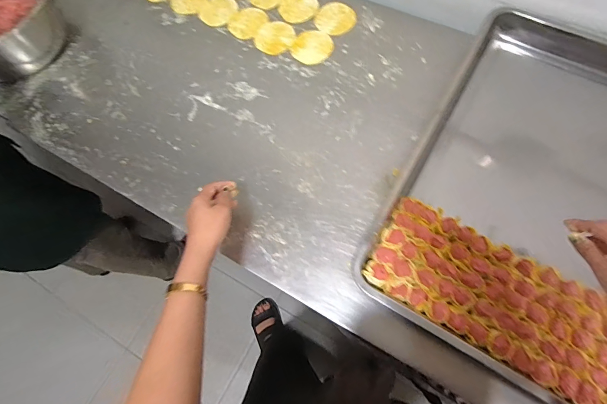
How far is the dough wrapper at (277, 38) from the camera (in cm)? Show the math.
Opposite edges: (253, 38), (295, 38)
Real span ≈ 8.8 cm
Apparent span = 295 − 253 = 42 px
Focal length ≈ 350 px
Depth = focal length × real span / apparent span = 350 × 8.8 / 42 = 73.3 cm
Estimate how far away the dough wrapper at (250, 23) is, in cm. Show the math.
Opposite edges: (260, 9), (235, 37)
Real span ≈ 8.3 cm
Apparent span = √((260 − 235)² + (37 − 9)²) = 38 px
Depth = focal length × real span / apparent span = 350 × 8.3 / 38 = 76.4 cm
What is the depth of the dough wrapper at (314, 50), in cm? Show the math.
Opposite edges: (290, 48), (334, 48)
Real span ≈ 9.1 cm
Apparent span = 334 − 290 = 44 px
Depth = focal length × real span / apparent span = 350 × 9.1 / 44 = 72.4 cm
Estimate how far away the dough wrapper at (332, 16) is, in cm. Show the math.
Opposite edges: (313, 19), (357, 19)
Real span ≈ 9.4 cm
Apparent span = 357 − 313 = 44 px
Depth = focal length × real span / apparent span = 350 × 9.4 / 44 = 74.8 cm
